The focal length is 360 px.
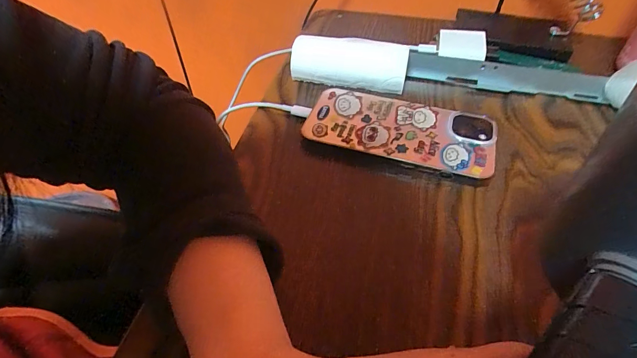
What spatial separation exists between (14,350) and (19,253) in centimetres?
16.7

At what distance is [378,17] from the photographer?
1.289 feet

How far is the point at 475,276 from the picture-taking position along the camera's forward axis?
213 mm

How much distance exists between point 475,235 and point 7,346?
38.3cm

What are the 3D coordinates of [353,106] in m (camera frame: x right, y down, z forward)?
(0.028, -0.058, 0.290)

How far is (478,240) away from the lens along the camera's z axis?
225 millimetres

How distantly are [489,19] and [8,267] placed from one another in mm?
593

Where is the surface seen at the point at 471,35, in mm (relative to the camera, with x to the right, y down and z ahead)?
(129, -121, 306)

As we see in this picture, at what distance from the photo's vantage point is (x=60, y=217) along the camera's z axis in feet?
1.41

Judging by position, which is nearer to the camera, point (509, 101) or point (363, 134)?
point (363, 134)

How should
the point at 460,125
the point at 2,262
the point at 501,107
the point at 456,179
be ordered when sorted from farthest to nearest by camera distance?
the point at 2,262
the point at 501,107
the point at 460,125
the point at 456,179

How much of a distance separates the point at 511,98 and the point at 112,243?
0.46 meters

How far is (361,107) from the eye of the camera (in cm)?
28.6

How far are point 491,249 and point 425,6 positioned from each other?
45.2 cm

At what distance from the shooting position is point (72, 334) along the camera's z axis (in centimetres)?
34.0

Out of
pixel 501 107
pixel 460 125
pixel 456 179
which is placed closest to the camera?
pixel 456 179

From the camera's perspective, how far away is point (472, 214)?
9.23 inches

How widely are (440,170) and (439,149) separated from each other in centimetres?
1.7

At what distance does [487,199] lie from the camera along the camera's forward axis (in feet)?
0.79

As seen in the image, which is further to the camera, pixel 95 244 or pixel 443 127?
pixel 95 244

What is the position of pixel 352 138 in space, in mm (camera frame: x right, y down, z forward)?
(25, -29, 266)

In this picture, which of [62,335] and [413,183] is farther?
[62,335]

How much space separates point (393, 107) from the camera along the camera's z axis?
28.2cm
